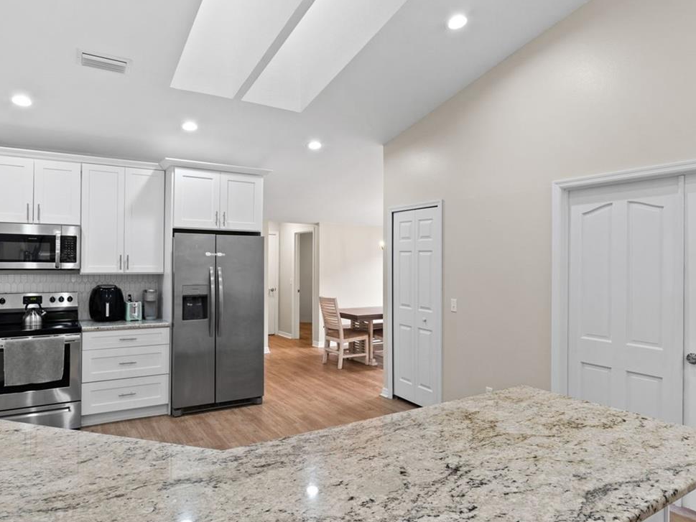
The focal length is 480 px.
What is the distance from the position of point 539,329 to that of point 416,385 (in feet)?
5.18

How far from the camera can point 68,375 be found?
154 inches

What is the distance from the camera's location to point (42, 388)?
3.81 m

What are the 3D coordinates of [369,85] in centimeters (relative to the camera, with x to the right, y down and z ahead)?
(18, -145, 396)

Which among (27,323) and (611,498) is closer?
(611,498)

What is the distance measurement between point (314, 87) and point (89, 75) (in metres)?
1.70

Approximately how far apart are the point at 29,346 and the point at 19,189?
133 cm

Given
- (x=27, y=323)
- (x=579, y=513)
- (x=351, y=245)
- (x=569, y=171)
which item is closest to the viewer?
(x=579, y=513)

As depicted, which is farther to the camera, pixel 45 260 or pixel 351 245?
pixel 351 245

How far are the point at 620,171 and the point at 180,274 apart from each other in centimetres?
356

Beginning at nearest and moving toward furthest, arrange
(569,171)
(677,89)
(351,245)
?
(677,89)
(569,171)
(351,245)

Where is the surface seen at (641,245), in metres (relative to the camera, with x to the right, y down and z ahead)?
(1.82, -0.09, 2.99)

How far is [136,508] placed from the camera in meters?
0.90

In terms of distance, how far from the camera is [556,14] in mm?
3309

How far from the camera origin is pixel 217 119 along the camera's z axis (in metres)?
4.24

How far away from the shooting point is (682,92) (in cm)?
274

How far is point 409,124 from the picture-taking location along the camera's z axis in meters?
4.71

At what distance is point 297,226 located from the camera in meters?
9.67

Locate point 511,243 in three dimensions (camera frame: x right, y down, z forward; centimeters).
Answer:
(125, -14, 370)

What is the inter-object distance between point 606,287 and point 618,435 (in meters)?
2.07

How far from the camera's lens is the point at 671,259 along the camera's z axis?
112 inches

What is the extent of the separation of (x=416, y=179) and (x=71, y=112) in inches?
120

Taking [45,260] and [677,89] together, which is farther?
[45,260]
